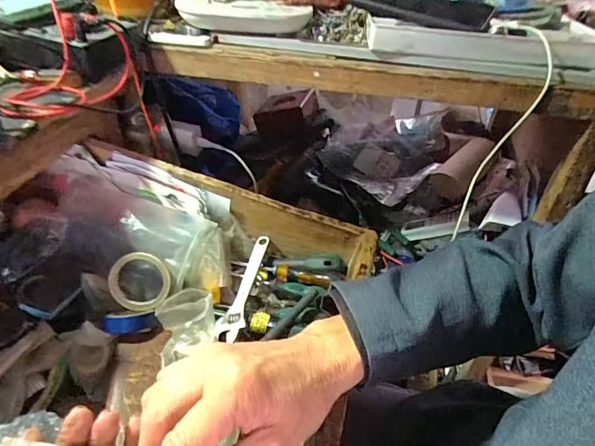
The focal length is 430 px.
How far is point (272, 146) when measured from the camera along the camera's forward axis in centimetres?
93.7

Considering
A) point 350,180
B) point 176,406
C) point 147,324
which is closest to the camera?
point 176,406

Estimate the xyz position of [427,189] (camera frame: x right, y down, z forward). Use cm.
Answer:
(24.5, -6.3, 80.7)

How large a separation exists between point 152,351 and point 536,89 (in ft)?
1.596

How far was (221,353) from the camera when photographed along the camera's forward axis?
268 millimetres

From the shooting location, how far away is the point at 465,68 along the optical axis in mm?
491

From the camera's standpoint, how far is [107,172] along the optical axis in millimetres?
505

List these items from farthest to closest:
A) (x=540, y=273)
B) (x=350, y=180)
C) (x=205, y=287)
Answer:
(x=350, y=180) > (x=205, y=287) > (x=540, y=273)

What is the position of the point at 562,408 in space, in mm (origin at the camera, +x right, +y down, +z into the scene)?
(131, 92, 206)

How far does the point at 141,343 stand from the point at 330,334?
215mm

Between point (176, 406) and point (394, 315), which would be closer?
point (176, 406)

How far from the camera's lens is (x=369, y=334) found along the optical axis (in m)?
0.306

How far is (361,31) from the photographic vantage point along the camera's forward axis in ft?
1.781

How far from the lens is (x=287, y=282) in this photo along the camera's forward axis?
1.653 feet

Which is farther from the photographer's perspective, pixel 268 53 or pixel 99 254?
pixel 268 53

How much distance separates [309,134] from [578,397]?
81.2 centimetres

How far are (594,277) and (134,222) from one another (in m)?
0.418

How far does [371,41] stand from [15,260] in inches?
17.80

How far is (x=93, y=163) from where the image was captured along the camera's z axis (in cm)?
50.0

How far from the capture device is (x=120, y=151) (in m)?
0.507

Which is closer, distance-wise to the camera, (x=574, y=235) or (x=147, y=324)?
(x=574, y=235)

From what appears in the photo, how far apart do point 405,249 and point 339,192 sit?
0.174m

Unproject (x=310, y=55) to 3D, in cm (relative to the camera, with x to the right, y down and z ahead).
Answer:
(1.6, -19.9, 51.9)
